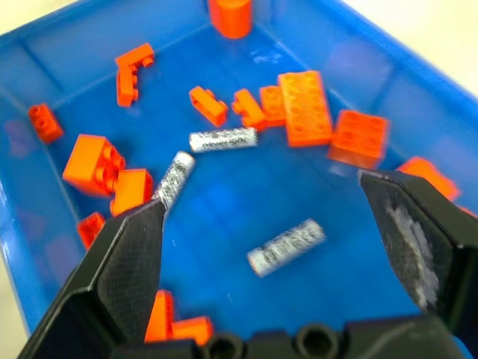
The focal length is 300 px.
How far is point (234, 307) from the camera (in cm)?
17.1
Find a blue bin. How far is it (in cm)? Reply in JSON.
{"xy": [244, 196], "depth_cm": 20.1}
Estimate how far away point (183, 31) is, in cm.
25.9
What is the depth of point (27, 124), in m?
0.214
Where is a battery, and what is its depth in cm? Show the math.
Pixel: (296, 241)
Endpoints: (251, 266), (321, 228)
Span in pixels = √((321 - 251)² + (266 - 228)²) = 80 px
Physical span ≈ 5.1 cm
Depth = focal length · physical span / span in pixels = 300 · 5.1 / 80 = 19.1 cm
